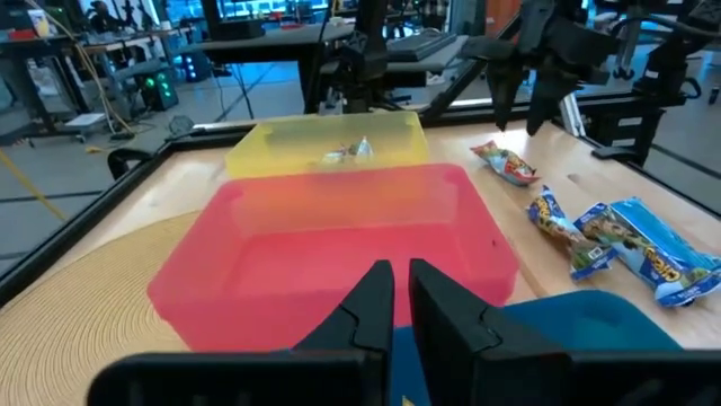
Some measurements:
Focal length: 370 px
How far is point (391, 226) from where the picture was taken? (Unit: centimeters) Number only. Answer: 40.9
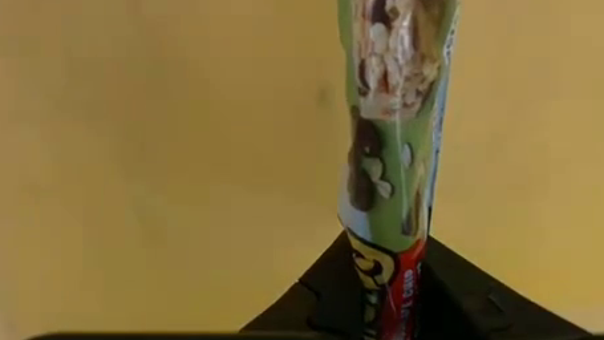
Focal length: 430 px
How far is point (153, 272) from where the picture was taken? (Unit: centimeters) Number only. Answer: 13.5
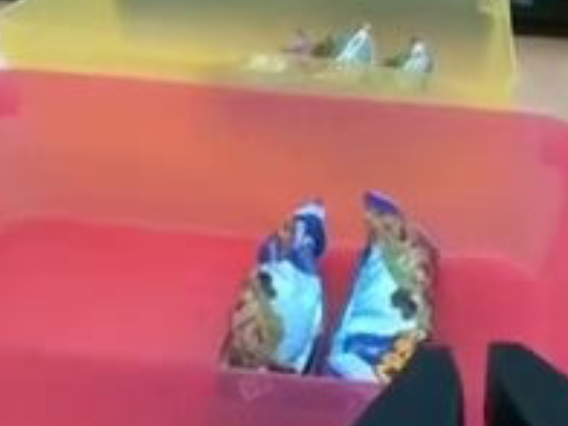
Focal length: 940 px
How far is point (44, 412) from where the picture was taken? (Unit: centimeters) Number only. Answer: 25.1
